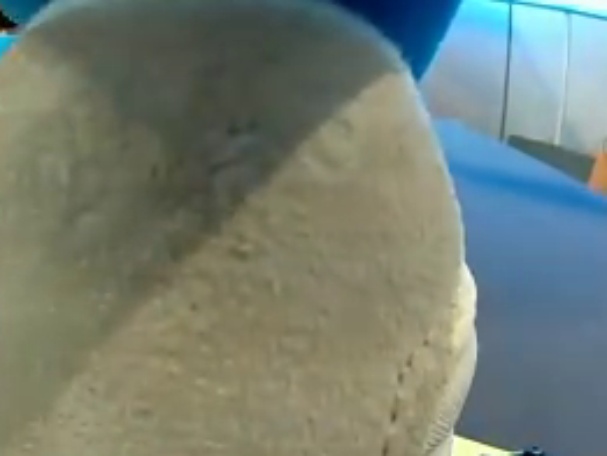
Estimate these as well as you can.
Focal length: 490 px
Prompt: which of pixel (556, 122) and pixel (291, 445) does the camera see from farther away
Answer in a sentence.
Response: It's pixel (556, 122).

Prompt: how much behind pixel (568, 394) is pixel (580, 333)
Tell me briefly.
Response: Around 4.7 cm, I think.

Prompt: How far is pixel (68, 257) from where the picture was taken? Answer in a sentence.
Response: It's about 4.4 cm away.

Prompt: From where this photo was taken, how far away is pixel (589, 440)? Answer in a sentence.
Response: It's about 15.1 cm away.

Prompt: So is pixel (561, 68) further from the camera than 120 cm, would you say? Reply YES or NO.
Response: YES

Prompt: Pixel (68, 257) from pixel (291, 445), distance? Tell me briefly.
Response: Best guess: 2.9 cm.

